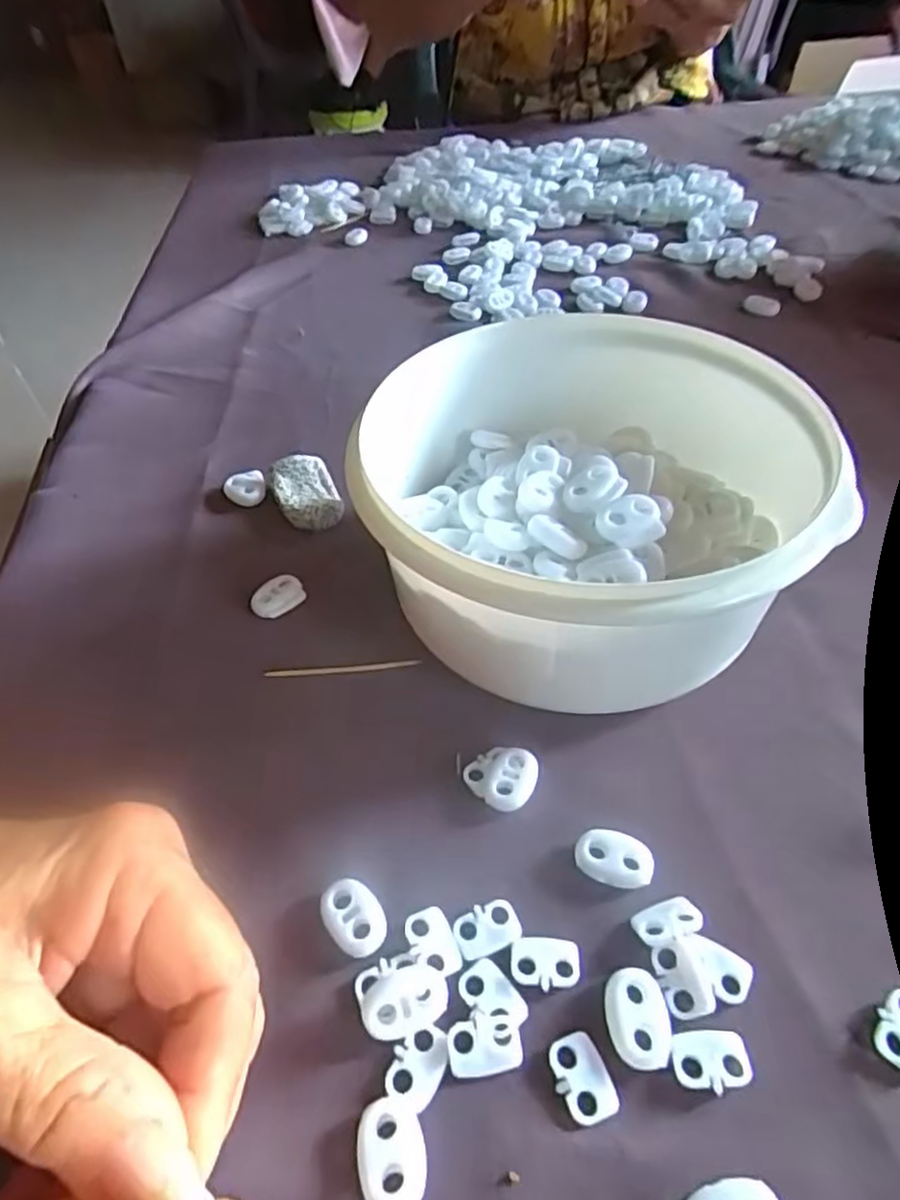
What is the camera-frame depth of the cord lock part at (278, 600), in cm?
28.3
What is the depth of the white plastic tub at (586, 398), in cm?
25.5
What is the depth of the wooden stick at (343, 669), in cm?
25.9
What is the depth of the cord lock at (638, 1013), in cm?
17.6
